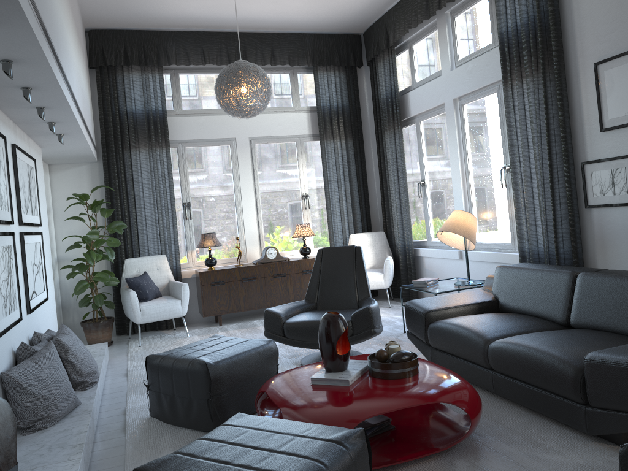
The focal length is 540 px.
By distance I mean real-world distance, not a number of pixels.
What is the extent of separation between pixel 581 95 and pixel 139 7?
4.12 m

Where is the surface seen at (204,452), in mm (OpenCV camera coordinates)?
(-347, 756, 1723)

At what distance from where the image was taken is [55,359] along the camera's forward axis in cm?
298

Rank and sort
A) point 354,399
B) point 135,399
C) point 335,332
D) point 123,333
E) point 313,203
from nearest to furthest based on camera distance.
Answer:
1. point 354,399
2. point 335,332
3. point 135,399
4. point 123,333
5. point 313,203

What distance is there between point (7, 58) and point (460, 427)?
2.61 m

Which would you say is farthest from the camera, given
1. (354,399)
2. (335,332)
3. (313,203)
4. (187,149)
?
(313,203)

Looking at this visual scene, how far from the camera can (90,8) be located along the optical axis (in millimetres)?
5315

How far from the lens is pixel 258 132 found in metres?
6.49

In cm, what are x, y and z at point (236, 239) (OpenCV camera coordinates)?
(-86, 29, 601)

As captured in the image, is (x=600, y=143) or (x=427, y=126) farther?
(x=427, y=126)

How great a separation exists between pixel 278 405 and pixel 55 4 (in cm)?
242

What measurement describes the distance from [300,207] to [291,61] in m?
1.75

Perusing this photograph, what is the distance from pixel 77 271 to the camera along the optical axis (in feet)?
19.0

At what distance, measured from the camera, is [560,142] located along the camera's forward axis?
13.0 feet

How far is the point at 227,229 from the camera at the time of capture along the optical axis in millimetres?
6352

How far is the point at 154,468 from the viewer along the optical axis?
1650 millimetres

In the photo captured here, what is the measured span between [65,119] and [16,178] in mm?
506

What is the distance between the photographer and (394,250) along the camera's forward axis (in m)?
6.52

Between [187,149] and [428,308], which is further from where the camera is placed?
[187,149]

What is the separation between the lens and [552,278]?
3266 millimetres

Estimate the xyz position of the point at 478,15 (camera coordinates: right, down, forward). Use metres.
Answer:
(1.48, -1.78, 4.88)

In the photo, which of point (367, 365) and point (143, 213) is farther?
point (143, 213)

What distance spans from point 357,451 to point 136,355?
357 centimetres
